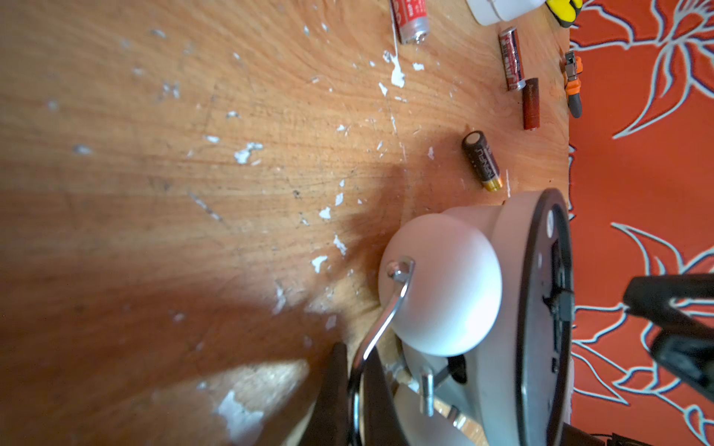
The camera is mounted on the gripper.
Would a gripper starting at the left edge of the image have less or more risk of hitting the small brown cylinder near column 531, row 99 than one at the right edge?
Less.

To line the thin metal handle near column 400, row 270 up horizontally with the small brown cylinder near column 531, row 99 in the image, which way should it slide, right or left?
Right.

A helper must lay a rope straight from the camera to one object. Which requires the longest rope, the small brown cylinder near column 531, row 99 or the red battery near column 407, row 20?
The small brown cylinder.

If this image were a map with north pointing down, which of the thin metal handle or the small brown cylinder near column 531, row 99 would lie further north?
The thin metal handle.

